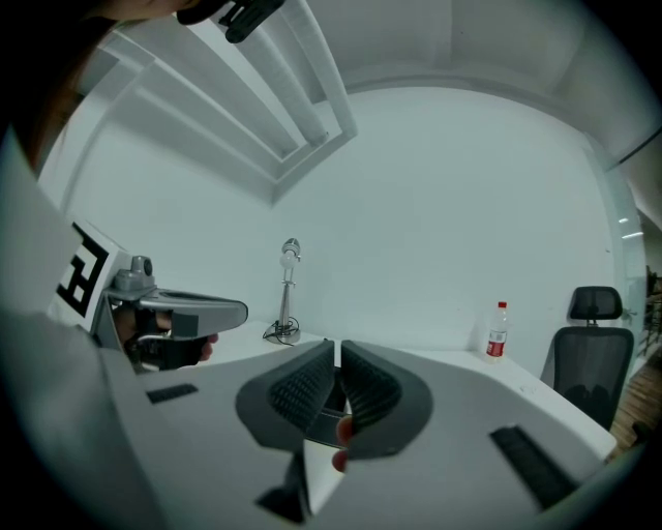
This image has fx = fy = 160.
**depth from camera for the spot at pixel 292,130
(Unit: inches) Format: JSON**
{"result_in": 31.6}

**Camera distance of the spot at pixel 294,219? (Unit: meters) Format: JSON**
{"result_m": 0.843}

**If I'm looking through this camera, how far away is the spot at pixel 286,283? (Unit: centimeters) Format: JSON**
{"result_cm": 63.0}

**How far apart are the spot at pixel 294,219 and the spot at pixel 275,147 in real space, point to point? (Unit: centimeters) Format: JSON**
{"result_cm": 57.5}

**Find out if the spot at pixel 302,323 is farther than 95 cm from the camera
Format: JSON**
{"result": false}

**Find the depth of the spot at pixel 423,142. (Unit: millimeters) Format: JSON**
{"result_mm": 635}

